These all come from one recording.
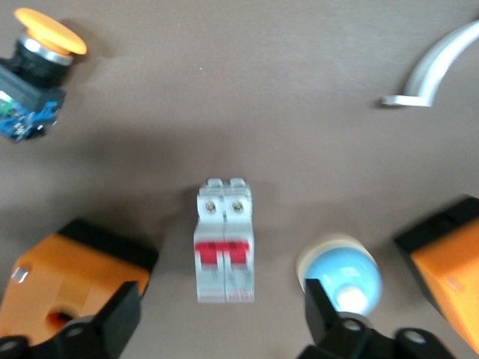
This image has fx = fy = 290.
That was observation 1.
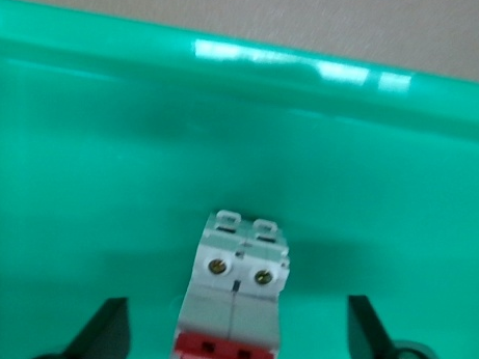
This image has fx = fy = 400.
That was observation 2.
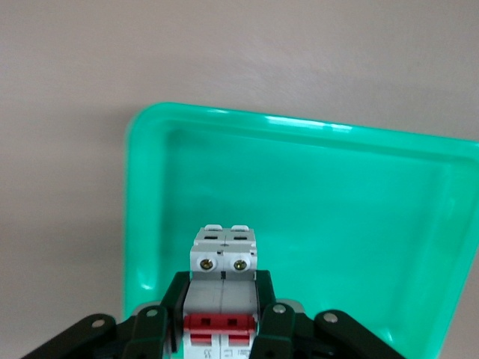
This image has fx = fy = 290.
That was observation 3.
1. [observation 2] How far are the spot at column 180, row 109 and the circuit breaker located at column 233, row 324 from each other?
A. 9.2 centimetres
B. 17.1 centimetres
A
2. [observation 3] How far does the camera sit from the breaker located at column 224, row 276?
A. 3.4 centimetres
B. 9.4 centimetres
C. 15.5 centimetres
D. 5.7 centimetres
C
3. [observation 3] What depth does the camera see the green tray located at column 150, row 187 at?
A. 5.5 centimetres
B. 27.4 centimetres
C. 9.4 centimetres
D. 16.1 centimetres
B
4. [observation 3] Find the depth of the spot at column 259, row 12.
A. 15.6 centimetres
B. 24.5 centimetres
B
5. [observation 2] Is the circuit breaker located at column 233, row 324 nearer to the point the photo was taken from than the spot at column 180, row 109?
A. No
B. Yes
B
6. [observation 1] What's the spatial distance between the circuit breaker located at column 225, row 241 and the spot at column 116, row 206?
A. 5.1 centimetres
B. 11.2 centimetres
B
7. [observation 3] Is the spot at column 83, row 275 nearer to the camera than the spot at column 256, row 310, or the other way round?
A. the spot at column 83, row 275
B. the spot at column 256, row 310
B
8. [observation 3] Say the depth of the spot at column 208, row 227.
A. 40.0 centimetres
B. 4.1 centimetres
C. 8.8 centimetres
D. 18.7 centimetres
D
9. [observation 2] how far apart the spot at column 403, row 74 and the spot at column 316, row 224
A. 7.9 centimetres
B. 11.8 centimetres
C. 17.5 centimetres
A
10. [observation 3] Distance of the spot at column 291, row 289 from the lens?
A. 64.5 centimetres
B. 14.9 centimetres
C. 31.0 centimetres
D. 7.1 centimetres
C
